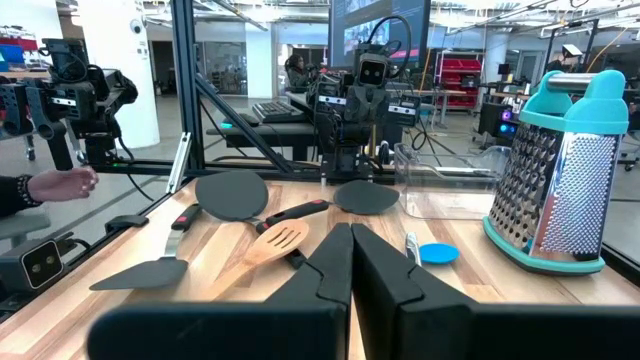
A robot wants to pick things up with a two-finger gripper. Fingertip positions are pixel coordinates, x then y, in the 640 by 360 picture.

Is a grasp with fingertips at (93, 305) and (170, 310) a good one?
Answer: Yes

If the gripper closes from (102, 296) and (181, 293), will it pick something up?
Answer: Yes

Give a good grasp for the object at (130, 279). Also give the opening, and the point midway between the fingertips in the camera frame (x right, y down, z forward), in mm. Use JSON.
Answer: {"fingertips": [[106, 291], [184, 294]], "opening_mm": 86, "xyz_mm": [-194, 123, 357]}

